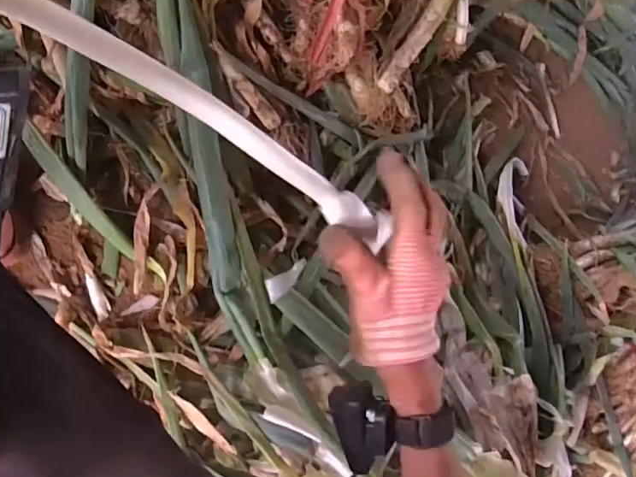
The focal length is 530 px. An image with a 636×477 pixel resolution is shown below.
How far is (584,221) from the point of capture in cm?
110.8

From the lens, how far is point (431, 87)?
870mm

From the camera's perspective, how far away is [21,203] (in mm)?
575

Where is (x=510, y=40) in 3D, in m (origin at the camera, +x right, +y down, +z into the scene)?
(0.407, -0.402, 0.972)

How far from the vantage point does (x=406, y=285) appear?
0.349 metres

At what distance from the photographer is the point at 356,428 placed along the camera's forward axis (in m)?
0.367

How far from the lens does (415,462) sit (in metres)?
0.368

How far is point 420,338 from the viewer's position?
362 mm

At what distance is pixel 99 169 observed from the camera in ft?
2.133

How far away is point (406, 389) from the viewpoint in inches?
14.35
